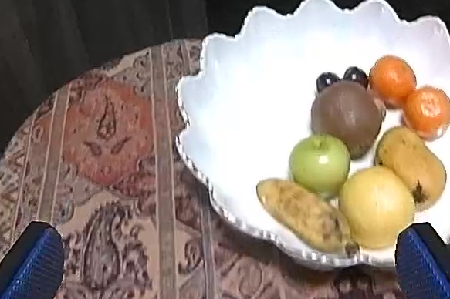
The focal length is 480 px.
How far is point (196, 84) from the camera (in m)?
0.40
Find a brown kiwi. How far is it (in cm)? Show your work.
Location: (345, 116)
Endpoints: (316, 95), (378, 136)
Apparent span = √((378 - 316)² + (136 - 95)²) = 74 px
True span ≈ 6.2 cm
Depth = focal length × true span / apparent span = 480 × 6.2 / 74 = 40.2 cm
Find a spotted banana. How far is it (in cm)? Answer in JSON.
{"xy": [305, 210], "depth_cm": 32.3}
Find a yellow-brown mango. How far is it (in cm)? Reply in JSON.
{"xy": [413, 164], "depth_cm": 34.4}
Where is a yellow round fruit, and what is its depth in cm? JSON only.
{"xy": [376, 206], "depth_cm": 30.9}
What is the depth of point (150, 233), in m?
0.36
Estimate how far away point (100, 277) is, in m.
0.34
